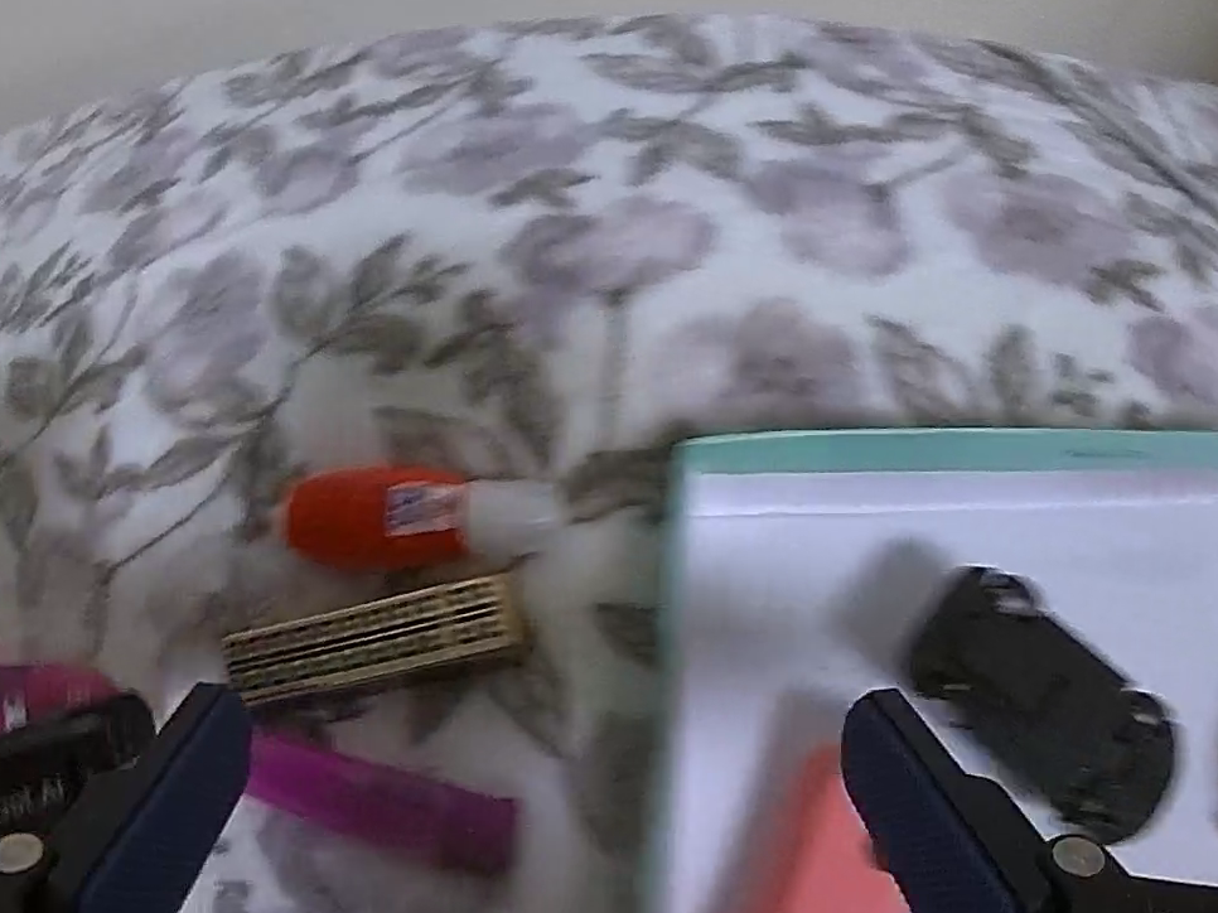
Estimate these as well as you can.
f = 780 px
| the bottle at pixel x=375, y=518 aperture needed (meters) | 0.026 |
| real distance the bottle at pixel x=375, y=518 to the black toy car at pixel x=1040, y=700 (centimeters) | 16.4 |
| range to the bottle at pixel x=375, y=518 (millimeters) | 197 |
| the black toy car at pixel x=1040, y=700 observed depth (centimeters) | 13.1 |
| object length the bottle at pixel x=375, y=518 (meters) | 0.075 |
